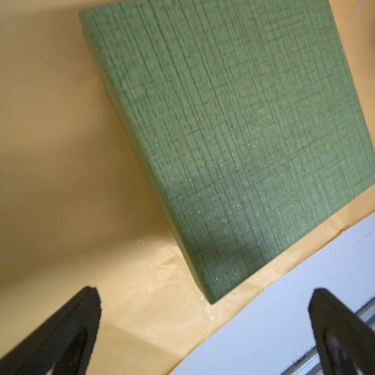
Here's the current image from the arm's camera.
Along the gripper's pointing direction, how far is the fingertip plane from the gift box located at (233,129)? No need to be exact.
Looks like 4 centimeters.
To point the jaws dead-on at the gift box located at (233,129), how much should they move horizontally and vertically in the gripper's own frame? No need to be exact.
Shift 1 centimeter to the right and 6 centimeters up.
